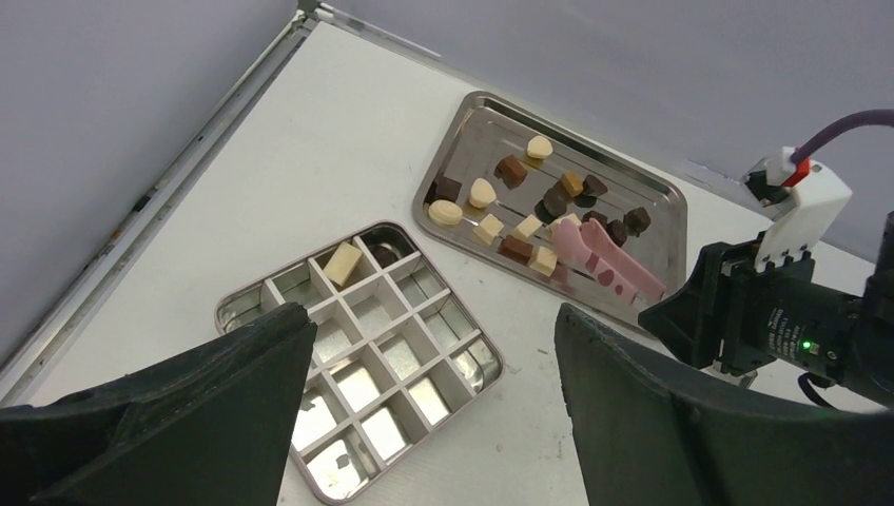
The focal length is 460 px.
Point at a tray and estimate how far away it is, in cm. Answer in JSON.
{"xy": [408, 361], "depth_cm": 41.4}
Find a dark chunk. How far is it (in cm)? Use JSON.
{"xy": [638, 220], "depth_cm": 59.7}
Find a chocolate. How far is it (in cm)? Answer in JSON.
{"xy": [513, 248], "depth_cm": 51.4}
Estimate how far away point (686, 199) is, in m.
0.667
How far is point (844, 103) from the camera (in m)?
0.577
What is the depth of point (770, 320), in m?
0.303
